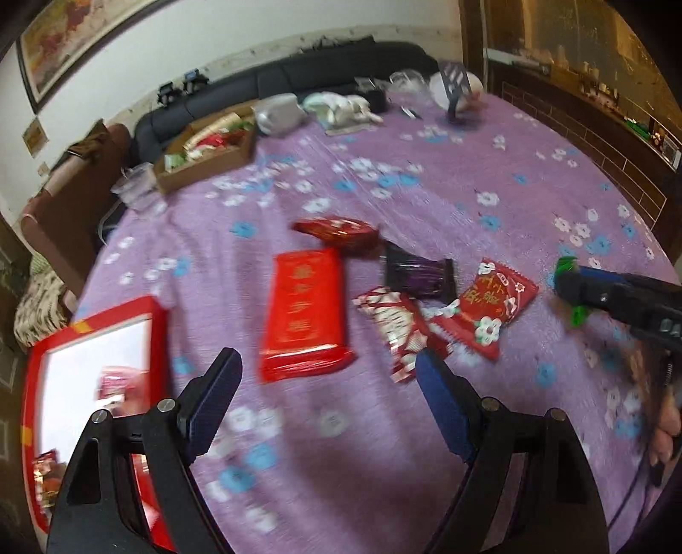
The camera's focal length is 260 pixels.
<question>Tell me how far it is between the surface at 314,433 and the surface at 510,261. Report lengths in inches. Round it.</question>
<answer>Around 8 in.</answer>
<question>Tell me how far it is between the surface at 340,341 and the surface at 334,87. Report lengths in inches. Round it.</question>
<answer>Around 55 in.</answer>
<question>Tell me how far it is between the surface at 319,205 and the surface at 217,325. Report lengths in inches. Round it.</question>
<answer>Around 6 in.</answer>
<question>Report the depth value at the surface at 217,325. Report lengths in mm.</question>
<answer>Around 199 mm.</answer>
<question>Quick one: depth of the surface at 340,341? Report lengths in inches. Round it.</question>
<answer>Around 6 in.</answer>
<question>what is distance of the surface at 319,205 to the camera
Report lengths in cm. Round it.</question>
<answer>Around 27 cm.</answer>
